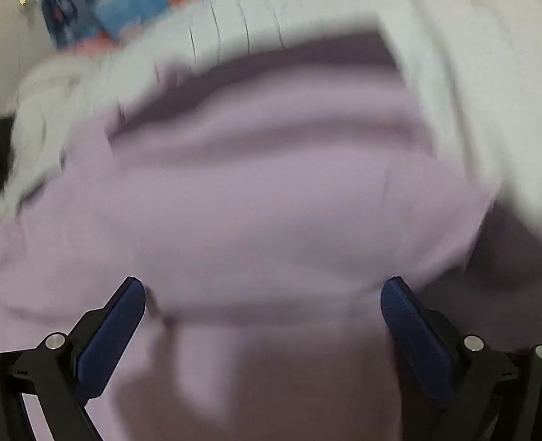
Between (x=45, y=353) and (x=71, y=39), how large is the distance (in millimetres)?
1136

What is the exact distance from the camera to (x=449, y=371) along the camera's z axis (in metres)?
0.064

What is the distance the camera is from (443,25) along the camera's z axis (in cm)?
22.9

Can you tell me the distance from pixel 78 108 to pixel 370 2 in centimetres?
68.0

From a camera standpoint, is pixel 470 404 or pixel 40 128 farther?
pixel 40 128

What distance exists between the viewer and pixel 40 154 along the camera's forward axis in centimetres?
55.5

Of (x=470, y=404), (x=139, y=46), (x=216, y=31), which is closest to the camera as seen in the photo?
(x=470, y=404)

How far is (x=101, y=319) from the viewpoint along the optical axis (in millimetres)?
83

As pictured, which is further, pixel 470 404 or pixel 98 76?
pixel 98 76

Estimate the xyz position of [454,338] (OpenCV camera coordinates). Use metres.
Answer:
(0.058, 0.038, 0.073)

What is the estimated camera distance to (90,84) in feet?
1.990

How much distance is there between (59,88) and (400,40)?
2.817 ft

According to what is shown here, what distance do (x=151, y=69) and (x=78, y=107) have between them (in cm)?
24.8

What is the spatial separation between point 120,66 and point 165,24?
17.2 centimetres

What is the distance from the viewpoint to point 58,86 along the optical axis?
1.993ft

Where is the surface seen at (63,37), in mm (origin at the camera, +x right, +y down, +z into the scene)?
(-736, -638, 672)

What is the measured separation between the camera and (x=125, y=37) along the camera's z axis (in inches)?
26.66

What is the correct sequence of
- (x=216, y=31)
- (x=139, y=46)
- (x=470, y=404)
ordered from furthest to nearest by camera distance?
(x=139, y=46) > (x=216, y=31) > (x=470, y=404)

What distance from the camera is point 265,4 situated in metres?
0.440

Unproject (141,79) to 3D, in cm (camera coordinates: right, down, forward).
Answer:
(-26.5, -28.6, 49.9)

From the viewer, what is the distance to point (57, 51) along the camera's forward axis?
0.703m

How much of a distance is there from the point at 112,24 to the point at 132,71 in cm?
32.9

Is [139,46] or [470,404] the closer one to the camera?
[470,404]
